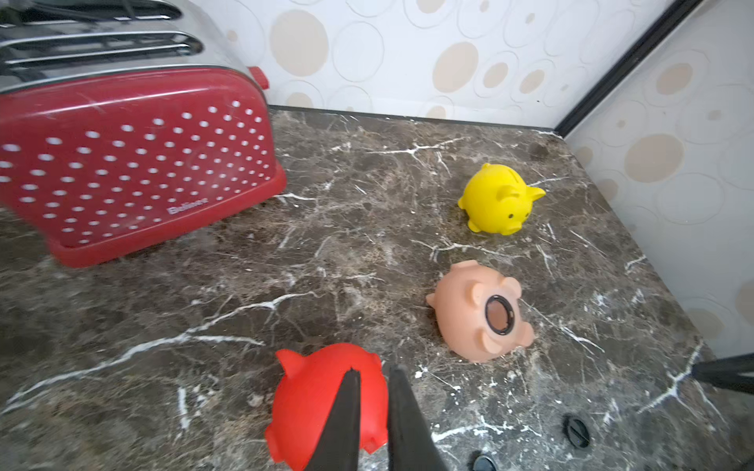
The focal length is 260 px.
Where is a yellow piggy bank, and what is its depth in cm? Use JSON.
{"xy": [498, 198], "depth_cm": 42.7}
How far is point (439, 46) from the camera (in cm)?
54.4
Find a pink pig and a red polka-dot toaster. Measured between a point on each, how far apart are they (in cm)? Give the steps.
Pink pig: pixel (475, 296), depth ≈ 30.6 cm
Red polka-dot toaster: pixel (137, 149), depth ≈ 25.0 cm
Offset in the image plane ≈ 37.1 cm
Depth offset = 30.6 - 25.0 = 5.6 cm
Straight-line distance = √(offset in the image plane² + depth offset²) = √(37.1² + 5.6²) = 37.5 cm
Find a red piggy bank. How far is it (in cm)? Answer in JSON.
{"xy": [310, 383], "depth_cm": 24.0}
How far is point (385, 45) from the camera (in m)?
0.520
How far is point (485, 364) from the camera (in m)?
0.383
